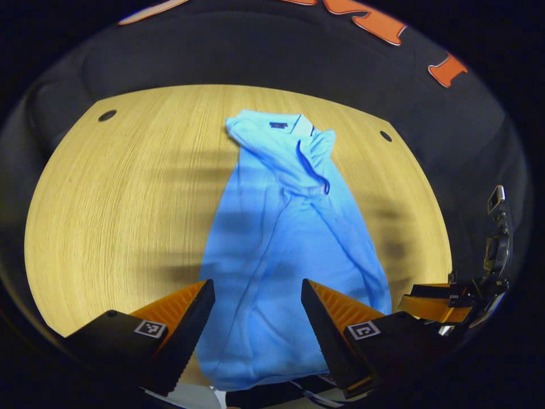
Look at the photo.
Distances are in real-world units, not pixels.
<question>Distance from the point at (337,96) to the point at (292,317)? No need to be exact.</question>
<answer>67 cm</answer>
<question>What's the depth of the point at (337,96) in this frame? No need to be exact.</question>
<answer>48 cm</answer>
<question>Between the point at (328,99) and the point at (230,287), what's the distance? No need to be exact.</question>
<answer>65 cm</answer>
